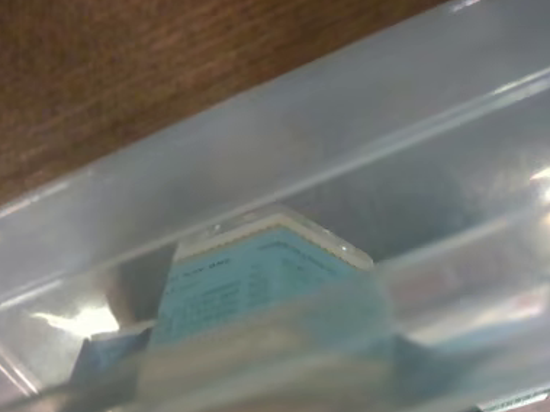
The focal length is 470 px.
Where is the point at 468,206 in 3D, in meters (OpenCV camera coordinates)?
(0.052, 0.000, 0.126)

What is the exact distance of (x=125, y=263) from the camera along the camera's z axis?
14.1 centimetres

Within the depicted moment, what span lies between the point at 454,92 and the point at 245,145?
5.4 centimetres

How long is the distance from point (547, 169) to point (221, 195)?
8.7 cm

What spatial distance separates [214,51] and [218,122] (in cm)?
1.8

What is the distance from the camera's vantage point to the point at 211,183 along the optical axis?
0.426 ft

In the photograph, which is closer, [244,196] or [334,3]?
[334,3]

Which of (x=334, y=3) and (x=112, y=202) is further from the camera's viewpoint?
(x=112, y=202)

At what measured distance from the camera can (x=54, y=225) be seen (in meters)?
0.13

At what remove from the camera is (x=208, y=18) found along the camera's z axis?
11.0cm

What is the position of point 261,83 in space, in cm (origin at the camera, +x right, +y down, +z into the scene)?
(-0.3, -3.1, 11.7)

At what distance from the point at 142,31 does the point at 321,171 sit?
2.24 inches

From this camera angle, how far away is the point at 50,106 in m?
0.12

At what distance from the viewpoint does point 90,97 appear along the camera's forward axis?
11.7 centimetres

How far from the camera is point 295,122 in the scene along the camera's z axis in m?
0.12

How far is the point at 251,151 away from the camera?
126mm

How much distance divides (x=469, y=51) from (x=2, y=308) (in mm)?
155

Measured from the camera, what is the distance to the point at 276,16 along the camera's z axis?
110mm

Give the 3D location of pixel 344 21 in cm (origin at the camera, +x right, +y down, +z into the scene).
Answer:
(1.7, -4.4, 11.1)
